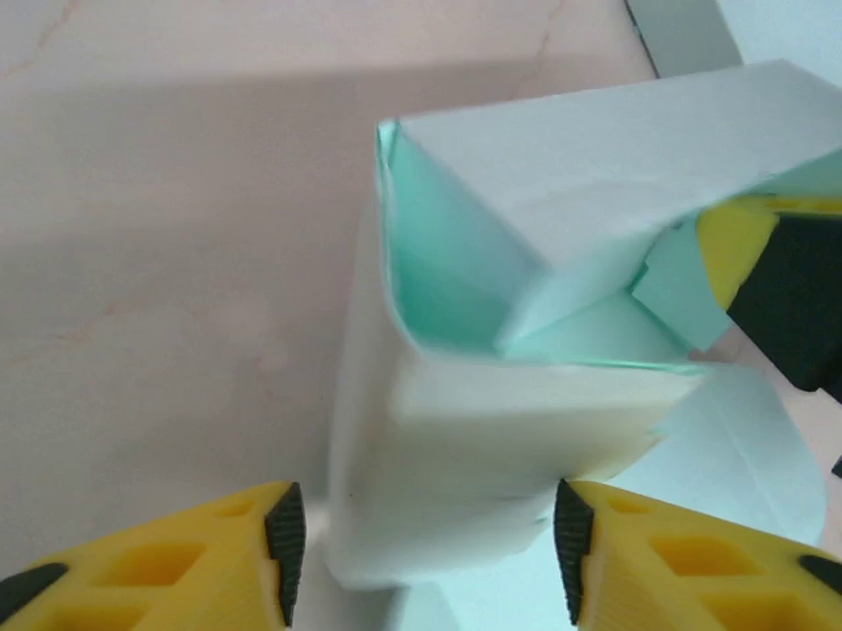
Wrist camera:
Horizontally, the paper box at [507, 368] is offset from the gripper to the right.
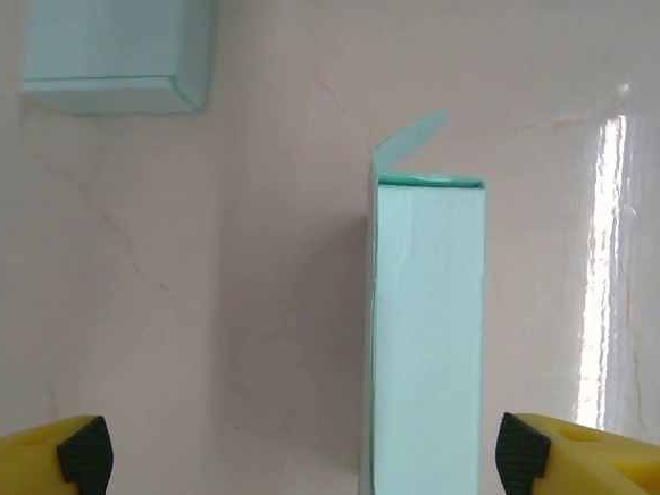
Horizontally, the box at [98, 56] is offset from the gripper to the left.
